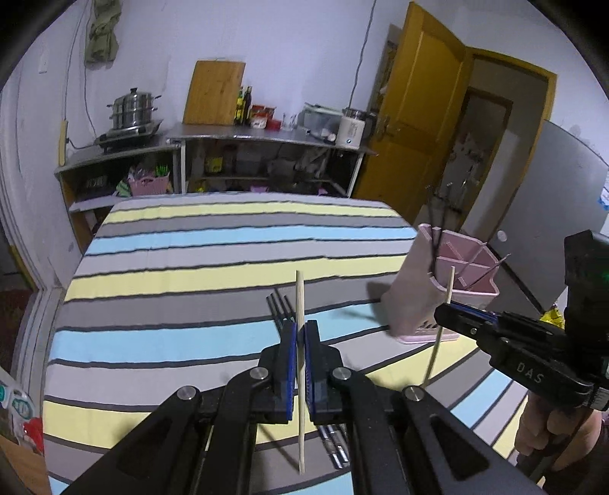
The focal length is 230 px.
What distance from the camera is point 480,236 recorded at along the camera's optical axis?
2273 millimetres

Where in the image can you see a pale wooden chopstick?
(299,297)

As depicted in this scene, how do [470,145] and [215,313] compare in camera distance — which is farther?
[470,145]

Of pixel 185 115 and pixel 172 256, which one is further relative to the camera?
pixel 185 115

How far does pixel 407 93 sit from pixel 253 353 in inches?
66.08

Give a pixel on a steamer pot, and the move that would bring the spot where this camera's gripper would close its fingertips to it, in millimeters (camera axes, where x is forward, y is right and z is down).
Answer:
(133,110), offset (608, -835, -806)

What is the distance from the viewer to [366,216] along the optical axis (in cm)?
58.0

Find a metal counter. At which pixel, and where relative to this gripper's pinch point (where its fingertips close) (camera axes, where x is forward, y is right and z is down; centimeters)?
[266,135], offset (94.4, -18.3, -71.3)

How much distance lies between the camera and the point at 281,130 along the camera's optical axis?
1262 millimetres

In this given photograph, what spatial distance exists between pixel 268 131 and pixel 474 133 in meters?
3.442

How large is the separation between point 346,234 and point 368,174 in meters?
1.205

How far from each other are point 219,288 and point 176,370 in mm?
132

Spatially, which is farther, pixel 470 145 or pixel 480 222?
pixel 470 145

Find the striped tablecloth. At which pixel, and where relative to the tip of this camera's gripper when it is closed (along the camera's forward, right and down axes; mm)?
(190, 342), offset (111, -130, 55)

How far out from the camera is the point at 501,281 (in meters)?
0.841

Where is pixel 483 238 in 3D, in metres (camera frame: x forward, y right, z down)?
(2.245, 2.254, -0.337)

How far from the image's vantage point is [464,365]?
11.06 inches

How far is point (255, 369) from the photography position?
81 millimetres

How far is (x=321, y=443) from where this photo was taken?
18.6cm

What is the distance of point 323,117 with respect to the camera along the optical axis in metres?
1.242

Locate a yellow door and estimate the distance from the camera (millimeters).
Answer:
(418, 114), 1244 millimeters

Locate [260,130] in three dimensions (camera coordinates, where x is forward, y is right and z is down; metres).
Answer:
(1.170, -0.237, -0.779)
